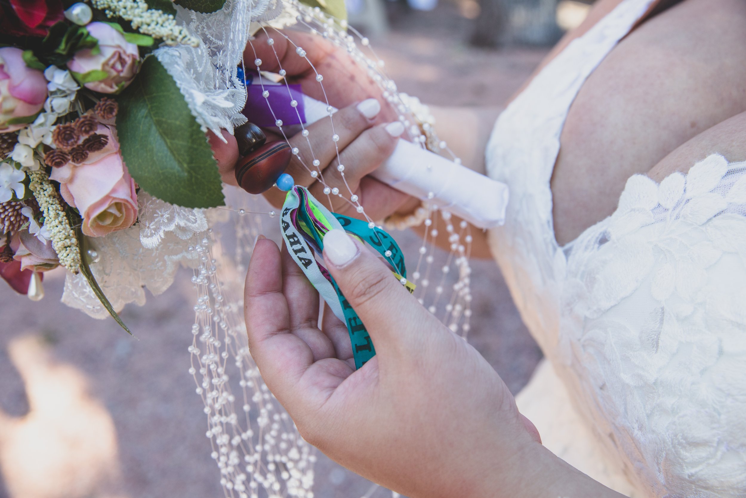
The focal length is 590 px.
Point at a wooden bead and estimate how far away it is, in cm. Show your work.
Position in the image: (263, 166)
Edge pixels: (240, 185), (289, 145)
Span in the image = √((289 − 240)² + (185 − 145)²) = 63 px
Actual span ≈ 2.9 cm
Depth = focal length × actual span ÷ span in the image = 590 × 2.9 ÷ 63 = 27.2 cm
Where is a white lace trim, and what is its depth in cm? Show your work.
Position in the image: (129, 269)
Edge pixels: (62, 299), (203, 235)
Span in the image = √((203 − 62)² + (299 − 235)²) = 155 px
Actual span ≈ 7.7 cm
Depth = focal length × actual span ÷ span in the image = 590 × 7.7 ÷ 155 = 29.3 cm
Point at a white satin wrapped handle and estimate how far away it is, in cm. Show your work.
Position in the image: (435, 179)
Edge pixels: (305, 112), (503, 215)
Span in the image = √((503 − 305)² + (215 − 112)²) = 223 px
Actual span ≈ 12.6 cm
Depth = focal length × actual span ÷ span in the image = 590 × 12.6 ÷ 223 = 33.3 cm
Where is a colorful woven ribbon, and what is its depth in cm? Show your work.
Position in the image: (311, 241)
Edge pixels: (296, 186), (374, 355)
Span in the image = √((374 − 296)² + (355 − 186)²) = 186 px
Actual span ≈ 8.5 cm
Depth = focal length × actual span ÷ span in the image = 590 × 8.5 ÷ 186 = 27.0 cm
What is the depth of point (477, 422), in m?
0.237
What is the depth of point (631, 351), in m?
0.261
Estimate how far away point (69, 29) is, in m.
0.210
